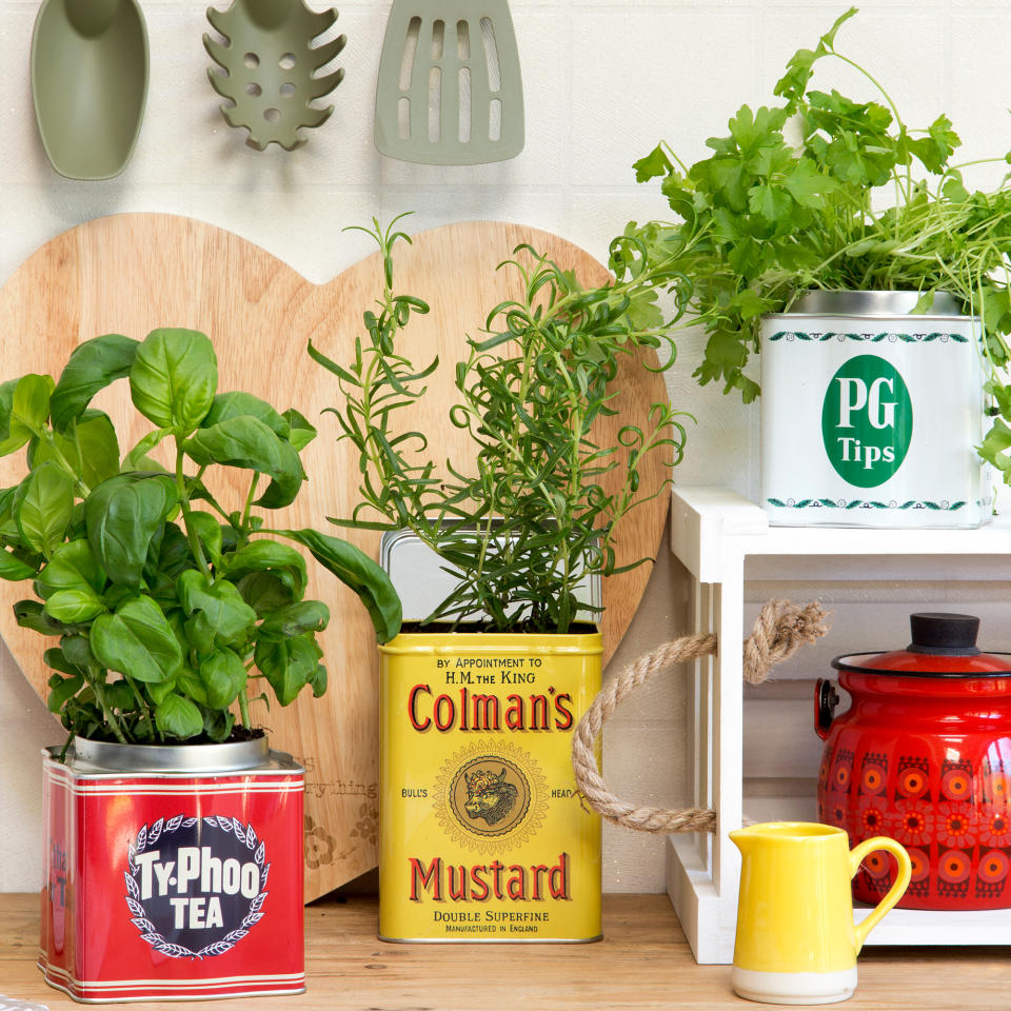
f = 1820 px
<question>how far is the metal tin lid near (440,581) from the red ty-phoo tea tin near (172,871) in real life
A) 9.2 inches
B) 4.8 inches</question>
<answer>A) 9.2 inches</answer>
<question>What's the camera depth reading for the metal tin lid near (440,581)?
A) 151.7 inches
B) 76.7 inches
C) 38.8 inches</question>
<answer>C) 38.8 inches</answer>
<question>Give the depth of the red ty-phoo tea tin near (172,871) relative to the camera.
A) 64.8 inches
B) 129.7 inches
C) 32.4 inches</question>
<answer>C) 32.4 inches</answer>
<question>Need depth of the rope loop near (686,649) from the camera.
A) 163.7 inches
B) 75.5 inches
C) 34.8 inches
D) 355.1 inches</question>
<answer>C) 34.8 inches</answer>
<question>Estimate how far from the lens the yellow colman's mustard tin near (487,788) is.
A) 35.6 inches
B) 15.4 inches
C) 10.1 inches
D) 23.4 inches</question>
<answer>A) 35.6 inches</answer>
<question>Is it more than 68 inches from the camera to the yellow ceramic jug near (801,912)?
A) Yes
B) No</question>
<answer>B) No</answer>
